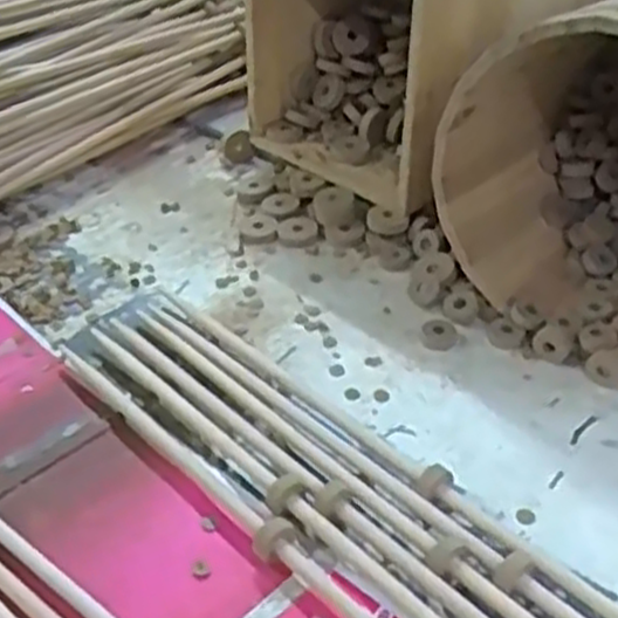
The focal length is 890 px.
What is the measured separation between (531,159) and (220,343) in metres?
0.29

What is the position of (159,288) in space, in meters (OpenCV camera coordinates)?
(-0.122, -0.017, 0.716)

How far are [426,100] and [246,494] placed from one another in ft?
1.07

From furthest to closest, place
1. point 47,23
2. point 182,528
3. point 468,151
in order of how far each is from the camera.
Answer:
point 47,23, point 468,151, point 182,528

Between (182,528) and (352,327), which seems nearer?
(182,528)

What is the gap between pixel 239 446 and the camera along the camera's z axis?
579 millimetres

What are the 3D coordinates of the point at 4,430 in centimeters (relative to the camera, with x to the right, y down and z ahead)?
(-20.8, 8.3, 59.3)

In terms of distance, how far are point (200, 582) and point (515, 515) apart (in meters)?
0.19

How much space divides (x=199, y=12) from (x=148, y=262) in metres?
0.33

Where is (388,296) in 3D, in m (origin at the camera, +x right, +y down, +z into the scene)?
(0.061, -0.009, 0.687)

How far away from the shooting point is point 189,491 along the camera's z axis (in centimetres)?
55.2

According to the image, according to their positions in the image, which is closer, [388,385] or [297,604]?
[297,604]

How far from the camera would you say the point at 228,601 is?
0.49 m

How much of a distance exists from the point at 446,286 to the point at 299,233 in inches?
5.64

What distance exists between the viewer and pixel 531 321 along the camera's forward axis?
636 mm

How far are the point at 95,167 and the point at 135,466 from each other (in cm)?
39.4

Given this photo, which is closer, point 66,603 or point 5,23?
point 66,603

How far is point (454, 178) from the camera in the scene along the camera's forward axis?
2.107 feet

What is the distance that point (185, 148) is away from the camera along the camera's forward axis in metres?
0.90

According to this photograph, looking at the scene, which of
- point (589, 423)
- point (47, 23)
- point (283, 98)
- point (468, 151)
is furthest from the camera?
point (47, 23)

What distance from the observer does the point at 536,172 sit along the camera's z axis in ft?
2.35

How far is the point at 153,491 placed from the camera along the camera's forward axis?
55.6cm

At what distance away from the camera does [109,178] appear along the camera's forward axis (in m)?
0.86
